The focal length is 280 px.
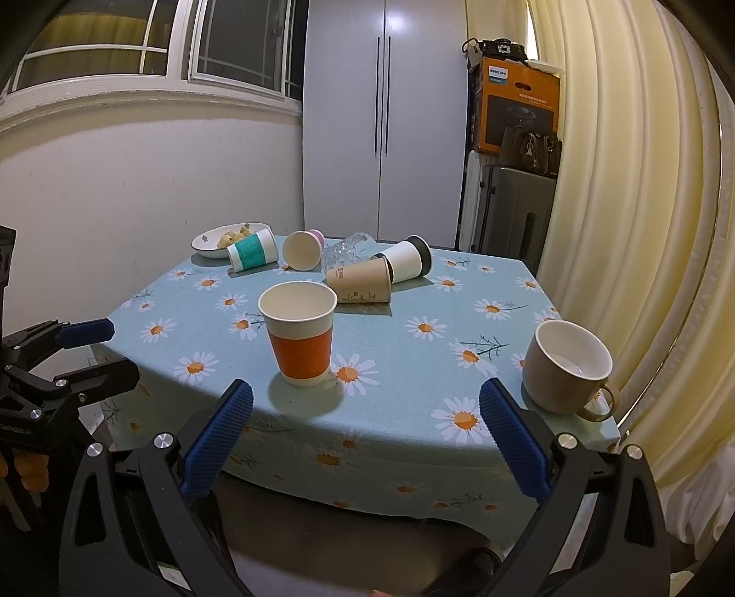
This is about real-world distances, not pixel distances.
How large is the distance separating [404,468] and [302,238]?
0.41m

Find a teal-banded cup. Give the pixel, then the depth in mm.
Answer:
(253,250), 499 mm

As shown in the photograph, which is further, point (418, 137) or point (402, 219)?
point (402, 219)

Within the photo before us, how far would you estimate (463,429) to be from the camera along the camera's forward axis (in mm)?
235

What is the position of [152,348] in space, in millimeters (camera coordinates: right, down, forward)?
(-297, 60, 311)

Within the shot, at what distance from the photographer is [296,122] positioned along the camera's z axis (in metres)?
1.47

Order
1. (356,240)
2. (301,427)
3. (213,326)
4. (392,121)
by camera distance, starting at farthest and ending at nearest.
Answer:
(392,121) > (356,240) > (213,326) > (301,427)

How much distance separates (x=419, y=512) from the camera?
12.55 inches

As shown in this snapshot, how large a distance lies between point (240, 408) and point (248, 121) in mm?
1380

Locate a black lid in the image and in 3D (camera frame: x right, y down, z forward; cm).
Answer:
(423,253), at (10.1, -8.8, 46.6)

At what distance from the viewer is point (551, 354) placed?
0.920ft

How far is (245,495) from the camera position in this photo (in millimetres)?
503

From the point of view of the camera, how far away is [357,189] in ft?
5.45

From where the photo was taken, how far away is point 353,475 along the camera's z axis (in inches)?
11.11

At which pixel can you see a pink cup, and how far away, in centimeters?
(303, 250), 50.8 centimeters

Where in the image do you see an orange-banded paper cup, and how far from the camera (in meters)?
[301, 335], 0.240 meters

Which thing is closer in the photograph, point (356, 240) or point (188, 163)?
point (356, 240)

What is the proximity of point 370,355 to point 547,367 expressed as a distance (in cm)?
19.7

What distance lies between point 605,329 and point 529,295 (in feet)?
2.25

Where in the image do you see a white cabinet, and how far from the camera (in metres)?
[381, 115], 1.388 metres

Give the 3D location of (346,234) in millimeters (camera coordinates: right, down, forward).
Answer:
(-119, -468, 1834)

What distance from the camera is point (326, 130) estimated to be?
149.1cm

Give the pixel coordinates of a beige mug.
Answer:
[568, 363]
